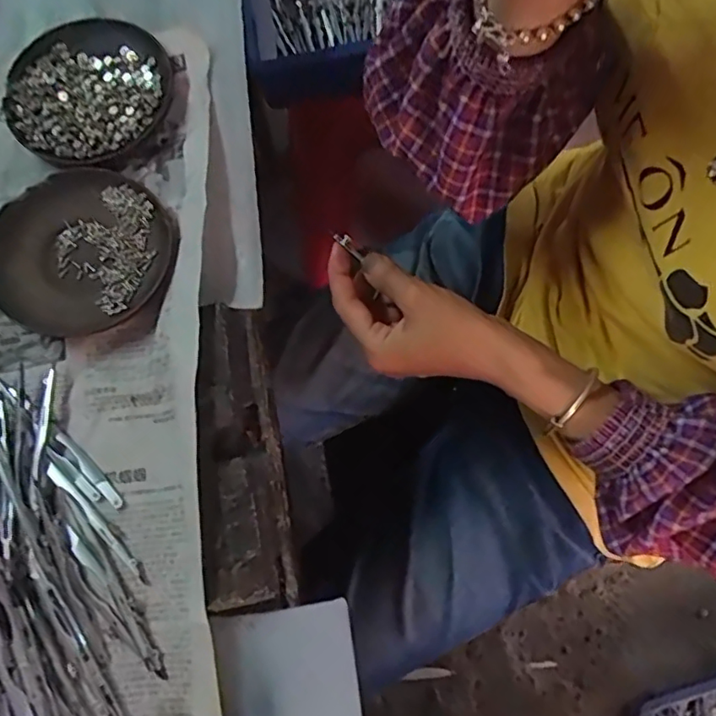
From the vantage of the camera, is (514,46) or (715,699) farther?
(715,699)

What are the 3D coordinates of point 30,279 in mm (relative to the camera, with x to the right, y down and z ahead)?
(-203, -49, 367)

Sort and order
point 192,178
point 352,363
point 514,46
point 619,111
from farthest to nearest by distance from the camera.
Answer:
point 352,363 → point 192,178 → point 619,111 → point 514,46

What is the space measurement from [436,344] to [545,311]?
118 mm

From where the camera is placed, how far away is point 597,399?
0.345m

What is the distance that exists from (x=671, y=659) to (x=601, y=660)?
0.355ft

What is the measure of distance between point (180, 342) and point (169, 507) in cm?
9.9

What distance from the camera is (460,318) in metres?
0.355

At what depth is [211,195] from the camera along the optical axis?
15.67 inches

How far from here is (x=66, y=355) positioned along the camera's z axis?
369 millimetres

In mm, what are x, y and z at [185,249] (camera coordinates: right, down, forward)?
(-111, -70, 382)

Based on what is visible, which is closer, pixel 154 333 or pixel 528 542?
pixel 154 333

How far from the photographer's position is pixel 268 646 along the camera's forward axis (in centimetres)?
32.8

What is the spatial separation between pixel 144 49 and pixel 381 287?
241 mm

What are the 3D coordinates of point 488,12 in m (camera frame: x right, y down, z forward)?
(0.051, -0.135, 0.234)

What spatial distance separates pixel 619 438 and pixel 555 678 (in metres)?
0.709

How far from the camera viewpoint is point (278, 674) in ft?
1.064

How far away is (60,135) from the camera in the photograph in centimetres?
40.2

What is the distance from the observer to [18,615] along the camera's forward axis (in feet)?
1.047

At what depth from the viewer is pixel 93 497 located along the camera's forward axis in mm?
348

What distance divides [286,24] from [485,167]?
418mm

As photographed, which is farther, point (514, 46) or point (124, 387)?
point (124, 387)

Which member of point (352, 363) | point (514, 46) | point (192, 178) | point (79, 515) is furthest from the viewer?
point (352, 363)
